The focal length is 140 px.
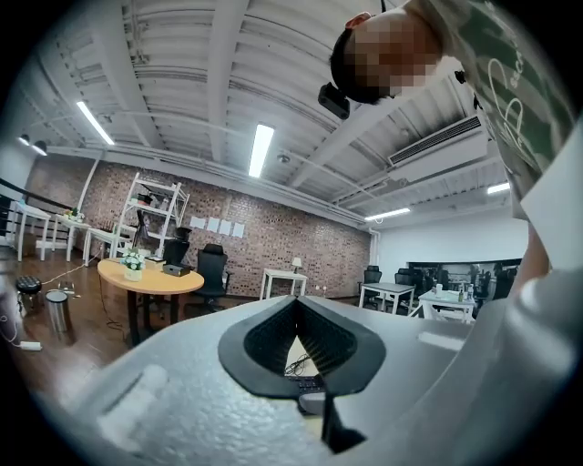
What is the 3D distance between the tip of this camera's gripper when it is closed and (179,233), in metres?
1.996

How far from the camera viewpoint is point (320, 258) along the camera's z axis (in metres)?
3.652

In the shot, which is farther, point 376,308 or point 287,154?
point 376,308

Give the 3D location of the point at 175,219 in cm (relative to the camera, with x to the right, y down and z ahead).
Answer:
(-242.0, -18.5, 228.9)

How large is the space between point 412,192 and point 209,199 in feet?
15.659

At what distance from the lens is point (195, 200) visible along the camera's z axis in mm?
2544

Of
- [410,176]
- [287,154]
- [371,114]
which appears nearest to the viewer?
[371,114]

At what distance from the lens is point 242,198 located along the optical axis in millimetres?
2996

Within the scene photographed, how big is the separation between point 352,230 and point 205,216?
4.155m

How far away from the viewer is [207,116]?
1605 mm

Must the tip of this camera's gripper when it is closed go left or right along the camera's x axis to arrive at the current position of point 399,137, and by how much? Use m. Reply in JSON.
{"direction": "right", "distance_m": 1.537}

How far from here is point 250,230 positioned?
2.976 meters

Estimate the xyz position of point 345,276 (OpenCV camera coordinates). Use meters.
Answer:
(1.591, 1.466, 3.963)

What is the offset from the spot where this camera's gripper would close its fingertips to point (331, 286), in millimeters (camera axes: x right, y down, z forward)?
(1053, 1596, 3580)

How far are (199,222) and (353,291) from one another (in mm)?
4726

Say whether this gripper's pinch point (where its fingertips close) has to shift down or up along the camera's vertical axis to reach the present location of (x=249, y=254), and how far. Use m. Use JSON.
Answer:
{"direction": "down", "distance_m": 0.509}

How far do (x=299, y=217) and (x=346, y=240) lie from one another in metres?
1.769

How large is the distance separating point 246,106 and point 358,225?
4.349 metres

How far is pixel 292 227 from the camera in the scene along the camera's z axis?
11.258 feet

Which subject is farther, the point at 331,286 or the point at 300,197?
the point at 331,286

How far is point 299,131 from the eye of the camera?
185.9cm

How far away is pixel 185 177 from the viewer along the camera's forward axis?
2441 millimetres

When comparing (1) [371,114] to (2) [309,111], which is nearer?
(1) [371,114]

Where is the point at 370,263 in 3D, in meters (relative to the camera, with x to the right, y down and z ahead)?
(2.731, 1.247, 4.481)

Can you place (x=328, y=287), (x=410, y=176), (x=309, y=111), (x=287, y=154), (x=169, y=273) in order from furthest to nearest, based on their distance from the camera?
(x=328, y=287) > (x=287, y=154) > (x=410, y=176) > (x=309, y=111) > (x=169, y=273)

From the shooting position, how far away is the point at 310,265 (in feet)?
11.476

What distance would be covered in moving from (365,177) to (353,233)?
2130 mm
